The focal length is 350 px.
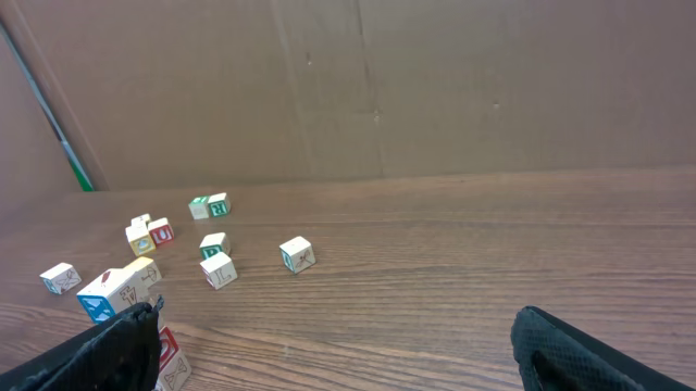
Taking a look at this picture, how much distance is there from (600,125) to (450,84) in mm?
222

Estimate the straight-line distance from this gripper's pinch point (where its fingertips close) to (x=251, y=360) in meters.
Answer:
0.273

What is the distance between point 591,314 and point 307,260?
0.291m

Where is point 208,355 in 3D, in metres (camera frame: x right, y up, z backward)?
(-0.132, -0.156, -0.338)

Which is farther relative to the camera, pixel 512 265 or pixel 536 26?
pixel 536 26

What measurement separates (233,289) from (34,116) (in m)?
0.871

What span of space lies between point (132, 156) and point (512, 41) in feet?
2.840

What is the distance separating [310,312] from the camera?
0.368m

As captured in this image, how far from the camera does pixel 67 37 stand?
759 mm

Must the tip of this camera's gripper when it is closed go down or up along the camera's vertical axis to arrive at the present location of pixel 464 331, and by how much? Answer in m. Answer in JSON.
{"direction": "down", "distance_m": 0.087}

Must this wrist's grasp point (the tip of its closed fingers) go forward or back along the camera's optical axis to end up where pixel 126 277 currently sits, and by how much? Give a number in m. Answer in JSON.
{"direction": "forward", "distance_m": 0.174}

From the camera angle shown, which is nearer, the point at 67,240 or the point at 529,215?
the point at 529,215

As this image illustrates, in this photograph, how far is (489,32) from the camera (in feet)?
1.628

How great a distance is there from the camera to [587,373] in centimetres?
6.8

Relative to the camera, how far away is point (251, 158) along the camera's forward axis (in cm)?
73.8

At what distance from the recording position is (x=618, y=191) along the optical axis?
1.519ft

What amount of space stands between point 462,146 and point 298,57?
315mm

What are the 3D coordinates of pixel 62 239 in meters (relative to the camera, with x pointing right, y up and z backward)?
(-0.535, -0.086, -0.662)

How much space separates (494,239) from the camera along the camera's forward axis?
420 mm

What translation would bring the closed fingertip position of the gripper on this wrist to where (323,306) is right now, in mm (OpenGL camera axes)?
(-22, -84, -277)

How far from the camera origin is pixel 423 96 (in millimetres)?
565

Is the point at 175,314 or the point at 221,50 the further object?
the point at 221,50

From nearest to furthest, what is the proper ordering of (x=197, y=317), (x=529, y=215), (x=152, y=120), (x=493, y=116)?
(x=197, y=317) → (x=529, y=215) → (x=493, y=116) → (x=152, y=120)

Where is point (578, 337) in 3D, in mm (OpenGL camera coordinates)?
(49, -30, -74)

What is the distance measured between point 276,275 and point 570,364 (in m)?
0.393

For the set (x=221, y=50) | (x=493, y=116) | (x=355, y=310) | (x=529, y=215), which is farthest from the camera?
(x=221, y=50)

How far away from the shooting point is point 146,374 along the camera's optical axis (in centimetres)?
8.9
